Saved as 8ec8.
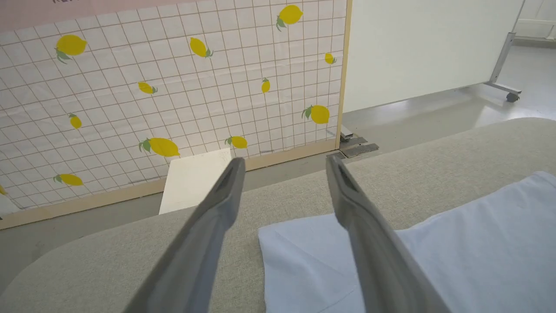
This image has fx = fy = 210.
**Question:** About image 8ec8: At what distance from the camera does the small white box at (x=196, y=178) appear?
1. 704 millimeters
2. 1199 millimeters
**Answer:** 1. 704 millimeters

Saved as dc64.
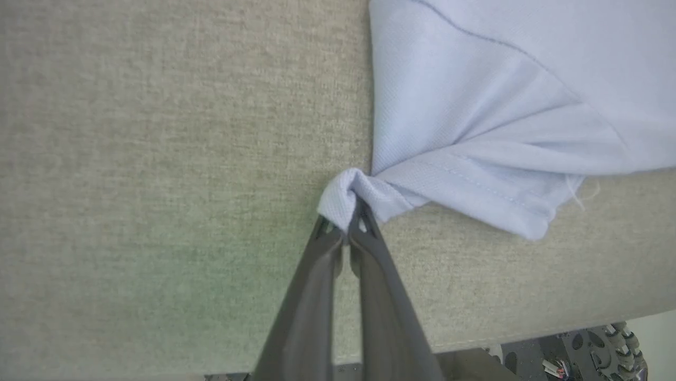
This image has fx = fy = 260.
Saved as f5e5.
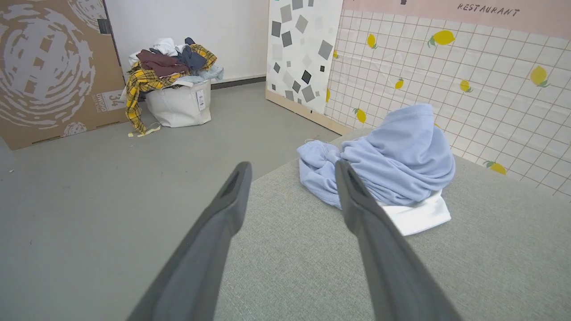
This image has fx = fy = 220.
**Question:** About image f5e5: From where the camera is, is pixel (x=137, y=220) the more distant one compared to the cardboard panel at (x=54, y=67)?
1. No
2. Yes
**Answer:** 1. No

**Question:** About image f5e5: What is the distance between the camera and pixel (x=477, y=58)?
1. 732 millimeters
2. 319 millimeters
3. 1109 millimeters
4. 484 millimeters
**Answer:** 1. 732 millimeters

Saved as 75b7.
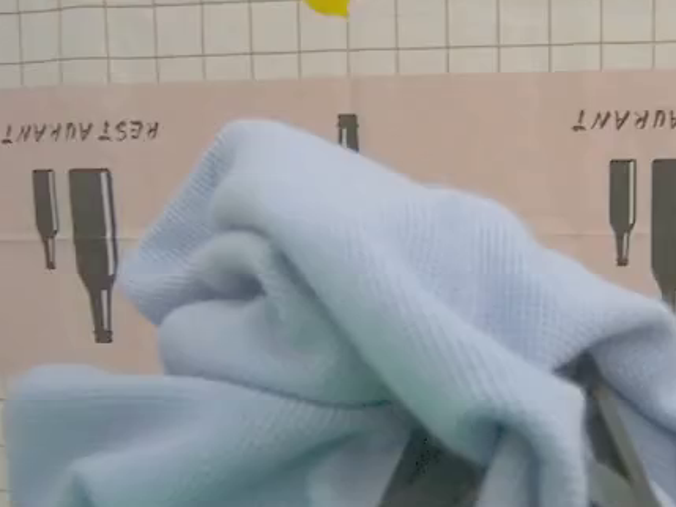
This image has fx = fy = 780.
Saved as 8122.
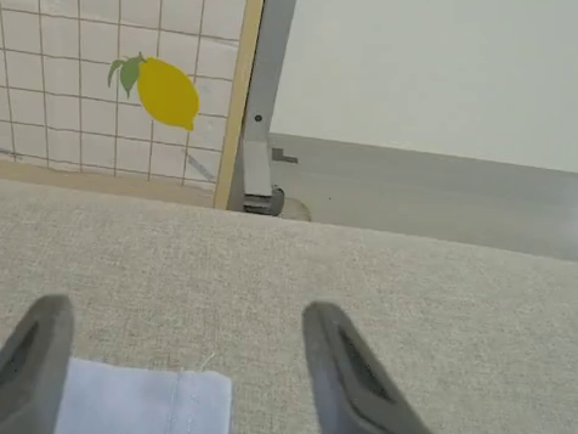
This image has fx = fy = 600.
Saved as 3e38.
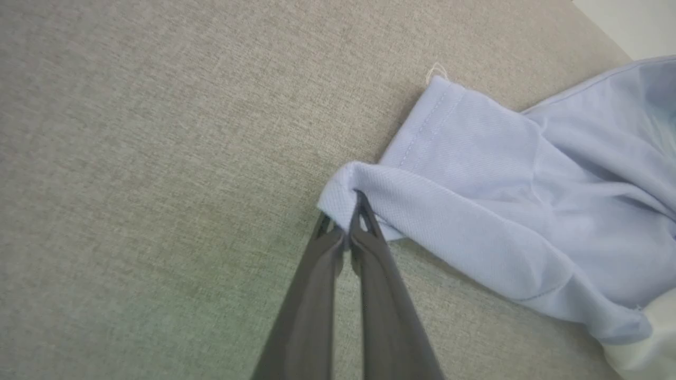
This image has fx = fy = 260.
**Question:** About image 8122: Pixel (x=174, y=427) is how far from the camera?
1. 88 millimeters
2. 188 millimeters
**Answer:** 2. 188 millimeters

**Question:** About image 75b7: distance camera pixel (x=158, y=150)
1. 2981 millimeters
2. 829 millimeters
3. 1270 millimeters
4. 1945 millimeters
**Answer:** 2. 829 millimeters

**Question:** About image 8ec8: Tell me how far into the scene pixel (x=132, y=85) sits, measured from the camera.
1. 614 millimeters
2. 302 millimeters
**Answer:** 1. 614 millimeters

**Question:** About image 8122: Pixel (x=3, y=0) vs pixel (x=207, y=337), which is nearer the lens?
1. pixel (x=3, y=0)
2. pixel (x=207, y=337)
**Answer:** 2. pixel (x=207, y=337)

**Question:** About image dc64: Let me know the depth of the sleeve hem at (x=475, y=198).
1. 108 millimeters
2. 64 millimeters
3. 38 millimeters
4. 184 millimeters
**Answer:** 1. 108 millimeters

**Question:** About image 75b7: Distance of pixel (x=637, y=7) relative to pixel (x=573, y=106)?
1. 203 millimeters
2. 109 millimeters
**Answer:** 2. 109 millimeters

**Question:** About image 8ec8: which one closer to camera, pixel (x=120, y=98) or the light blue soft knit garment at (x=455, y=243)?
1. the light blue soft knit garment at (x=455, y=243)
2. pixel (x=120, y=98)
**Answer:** 1. the light blue soft knit garment at (x=455, y=243)

